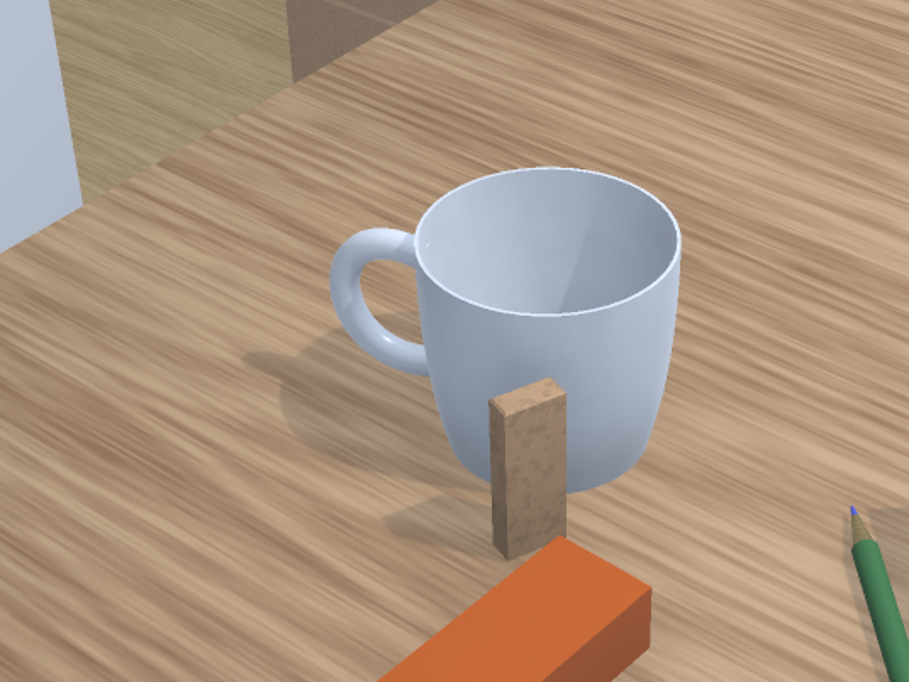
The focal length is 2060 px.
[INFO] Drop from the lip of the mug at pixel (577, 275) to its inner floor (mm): 68
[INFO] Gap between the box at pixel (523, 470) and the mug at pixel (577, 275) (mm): 5
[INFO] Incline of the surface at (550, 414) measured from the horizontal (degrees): 90
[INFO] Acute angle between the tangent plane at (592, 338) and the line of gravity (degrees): 1
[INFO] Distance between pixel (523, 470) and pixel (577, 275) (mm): 99
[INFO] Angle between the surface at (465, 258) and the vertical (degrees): 3
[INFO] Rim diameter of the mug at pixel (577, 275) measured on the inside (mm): 79
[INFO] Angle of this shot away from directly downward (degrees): 53
